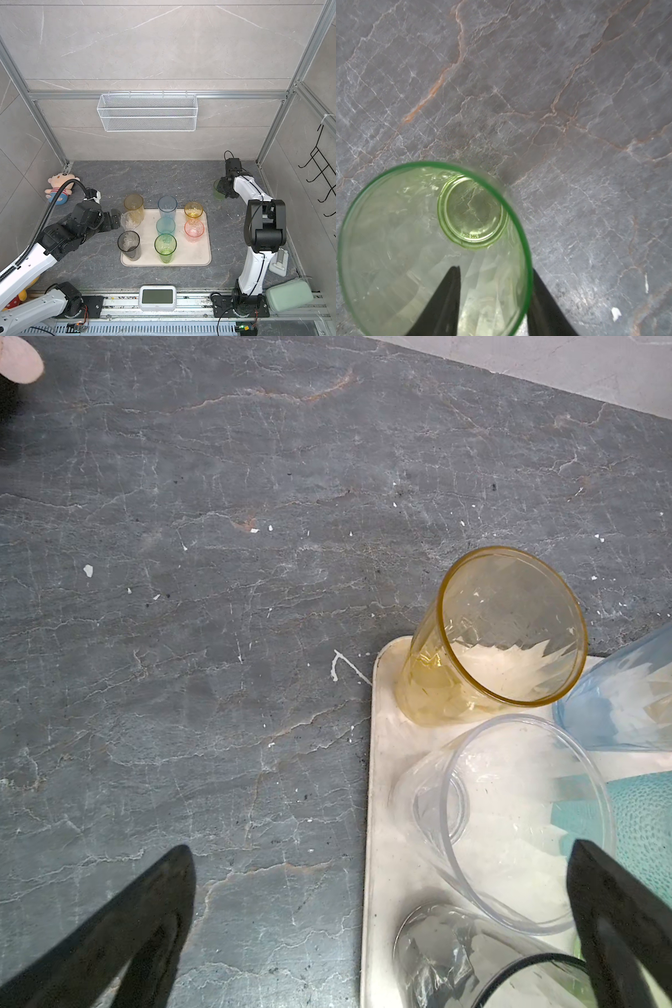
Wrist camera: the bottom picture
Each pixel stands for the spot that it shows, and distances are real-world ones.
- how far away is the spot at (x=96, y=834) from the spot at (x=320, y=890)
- 151 mm.
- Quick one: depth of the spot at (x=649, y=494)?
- 409 mm.
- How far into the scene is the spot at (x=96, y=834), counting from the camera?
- 273 mm.
